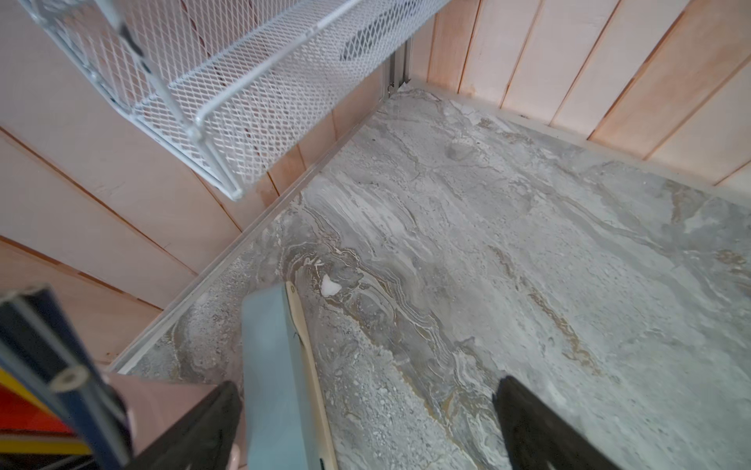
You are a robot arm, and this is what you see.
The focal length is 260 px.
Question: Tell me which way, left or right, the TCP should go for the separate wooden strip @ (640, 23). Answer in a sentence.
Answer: In this image, the separate wooden strip @ (640, 23) sits on the gripper's right.

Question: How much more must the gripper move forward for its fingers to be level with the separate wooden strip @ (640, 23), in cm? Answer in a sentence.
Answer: The along-axis distance from the fingertips to the separate wooden strip @ (640, 23) works out to 24.2 centimetres.

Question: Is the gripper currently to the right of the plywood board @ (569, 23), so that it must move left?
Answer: No.

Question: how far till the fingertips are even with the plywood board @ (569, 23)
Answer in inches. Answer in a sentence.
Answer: Counting only the direction the gripper points, the plywood board @ (569, 23) is ahead of the jaw tips by 10.8 inches.

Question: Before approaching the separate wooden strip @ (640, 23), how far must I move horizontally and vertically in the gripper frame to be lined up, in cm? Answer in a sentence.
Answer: To line the gripper up with the separate wooden strip @ (640, 23) in its own frame, it should move 25.4 centimetres right and 14.6 centimetres up.

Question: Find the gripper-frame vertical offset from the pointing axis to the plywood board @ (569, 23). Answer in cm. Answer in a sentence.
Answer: The TCP, moving up or down in the gripper's own frame to center on the plywood board @ (569, 23), needs to go 15.3 centimetres up.

